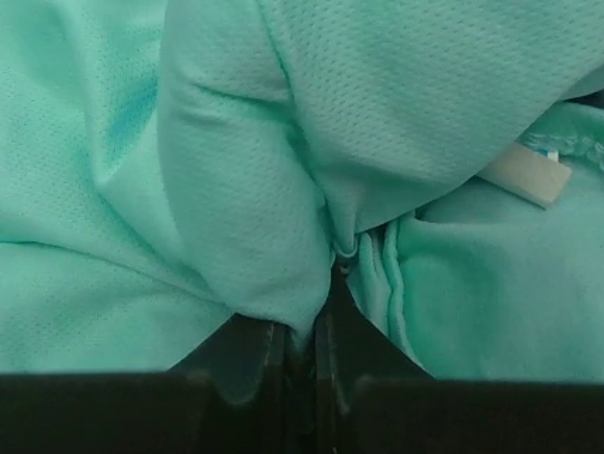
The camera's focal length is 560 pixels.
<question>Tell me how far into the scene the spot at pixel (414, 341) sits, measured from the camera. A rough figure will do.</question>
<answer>0.11 m</answer>
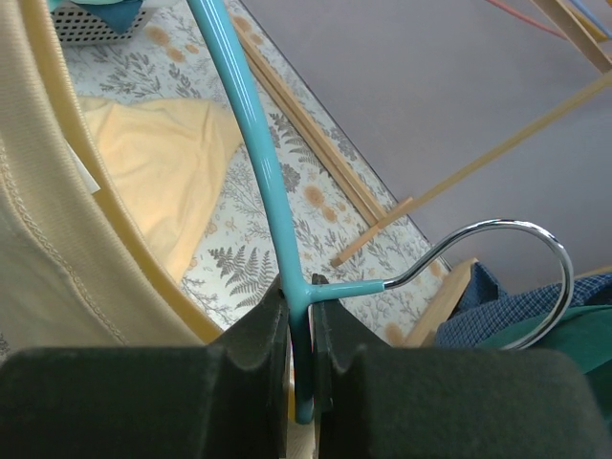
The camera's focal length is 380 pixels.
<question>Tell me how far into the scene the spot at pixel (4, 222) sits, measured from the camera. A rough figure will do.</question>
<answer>0.10 m</answer>
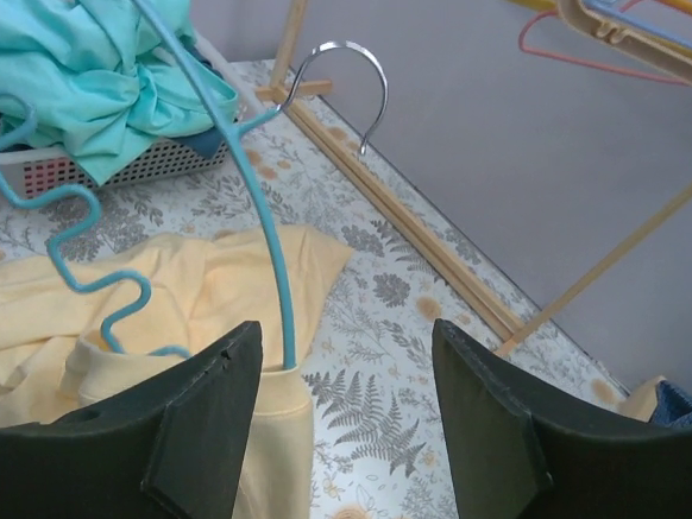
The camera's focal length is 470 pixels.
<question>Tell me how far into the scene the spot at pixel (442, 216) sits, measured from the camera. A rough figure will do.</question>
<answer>0.82 m</answer>
